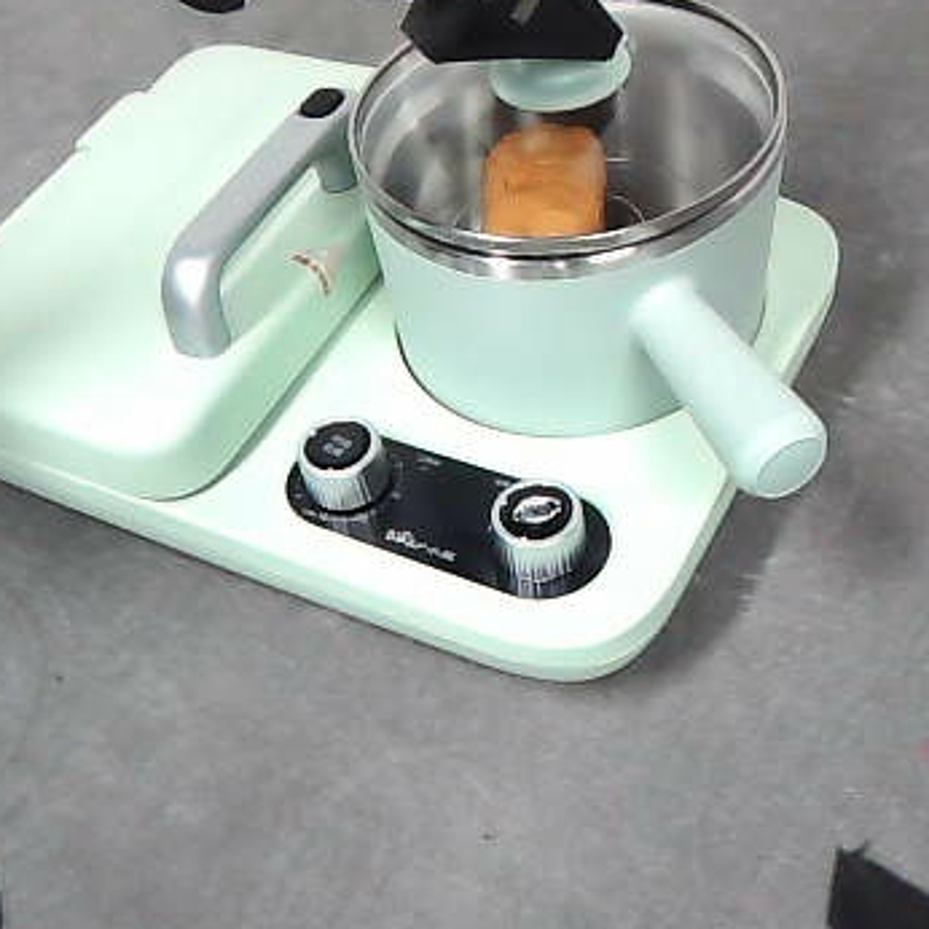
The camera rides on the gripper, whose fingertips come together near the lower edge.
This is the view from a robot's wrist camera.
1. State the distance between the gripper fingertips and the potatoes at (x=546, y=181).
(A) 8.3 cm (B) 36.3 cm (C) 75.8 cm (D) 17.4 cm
B
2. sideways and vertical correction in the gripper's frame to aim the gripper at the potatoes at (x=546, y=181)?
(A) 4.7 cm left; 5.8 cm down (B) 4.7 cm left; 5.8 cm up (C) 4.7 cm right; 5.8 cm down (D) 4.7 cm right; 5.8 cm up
D
